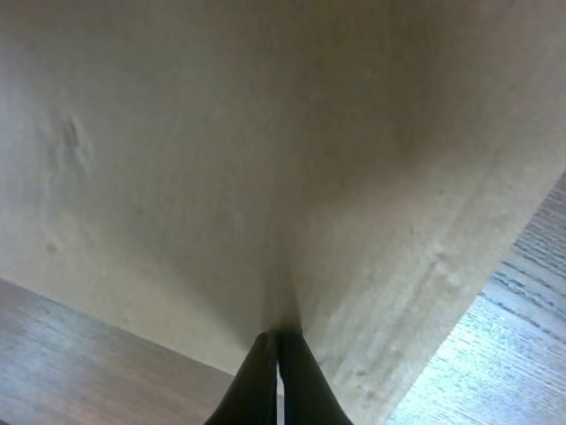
Input: How far is pixel (64, 316) from where the picture was taken, in inches? Digits only.
Output: 10.2
Input: Has pixel (20, 331) got more than 6 inches of space between it and the camera? Yes or no?
Output: Yes.
Input: Which lies at the greater depth: pixel (392, 69) or pixel (509, 295)?
Output: pixel (509, 295)
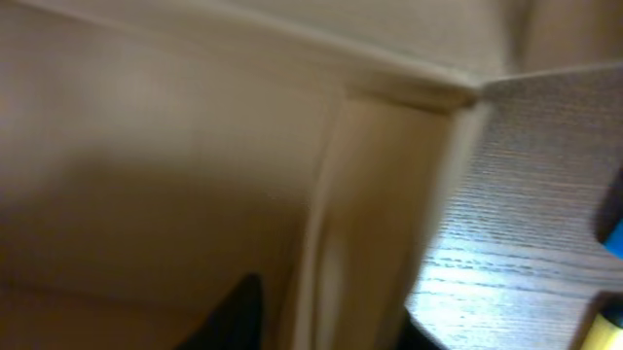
Input: How far is pixel (257, 303) from where the picture was taken, in inches? Digits only.
Output: 3.3
Input: Has pixel (489, 180) got more than 10 inches of space between it and the camera? Yes or no?
Output: No.
Input: Which lies at the greater depth: pixel (162, 259) or pixel (274, 22)?
Output: pixel (162, 259)
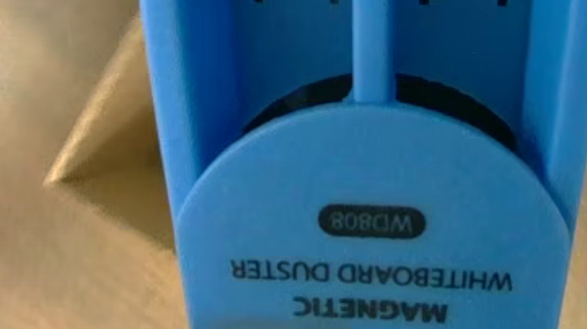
Input: How far is pixel (110, 277) from where the picture was taken, in inches? Digits only.
Output: 14.2
Input: Has pixel (132, 129) got more than 7 inches of space between it and the camera? Yes or no?
Output: Yes.
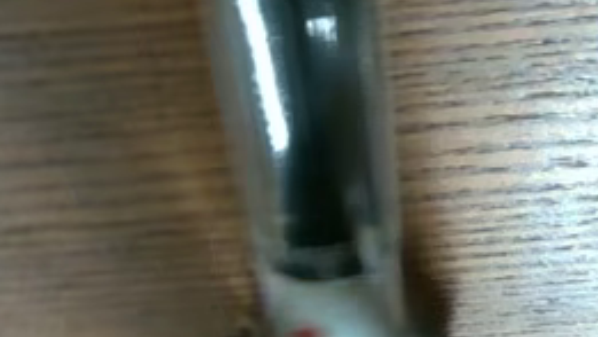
Input: How far is pixel (85, 159) from where the picture was taken, in inches? Digits only.
Output: 3.4
Input: Has pixel (473, 189) got more than 2.4 inches of space between it and the camera? Yes or no?
Output: Yes.
